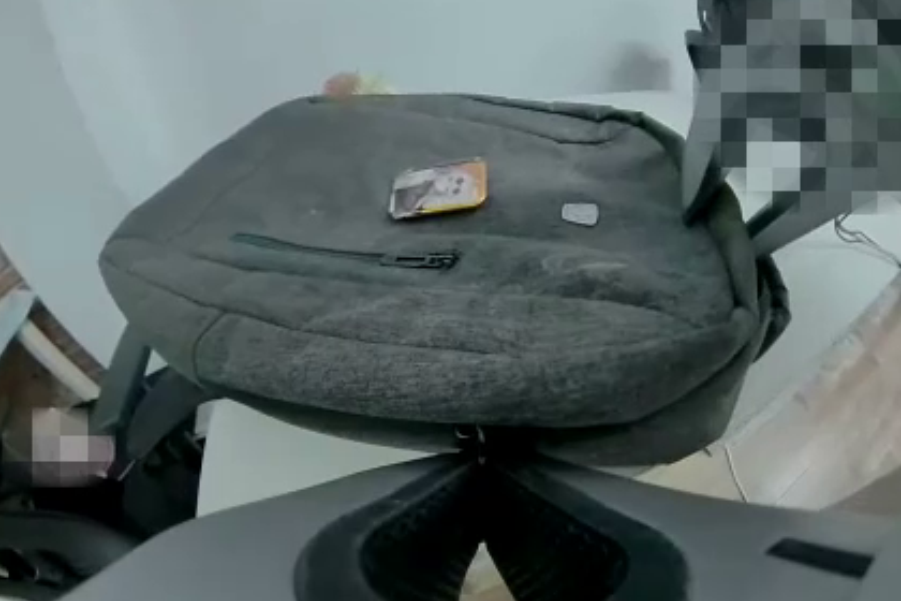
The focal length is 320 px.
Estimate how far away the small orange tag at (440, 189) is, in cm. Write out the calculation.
Actual size: about 6.6 cm
Edge pixels: (388, 197), (486, 183)
Apparent size = sqrt((486 - 388)^2 + (197 - 183)^2) = 99 px
Distance from the camera = focal length * actual size / apparent size = 320 * 6.6 / 99 = 21.3 cm
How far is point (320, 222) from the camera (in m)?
0.20
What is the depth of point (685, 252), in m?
0.16
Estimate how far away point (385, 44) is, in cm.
54.9
